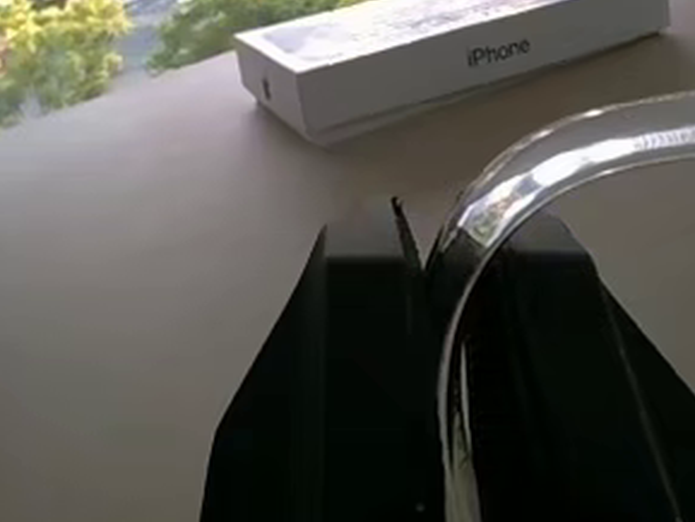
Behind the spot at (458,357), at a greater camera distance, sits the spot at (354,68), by 29.5 centimeters.
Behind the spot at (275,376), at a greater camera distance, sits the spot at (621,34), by 34.3 centimeters.
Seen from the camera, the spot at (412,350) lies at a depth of 7.1 centimeters.
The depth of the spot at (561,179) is 8.3 centimeters.
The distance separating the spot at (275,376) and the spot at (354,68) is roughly 31.7 centimeters.
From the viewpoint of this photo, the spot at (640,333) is 7.4 centimeters away.
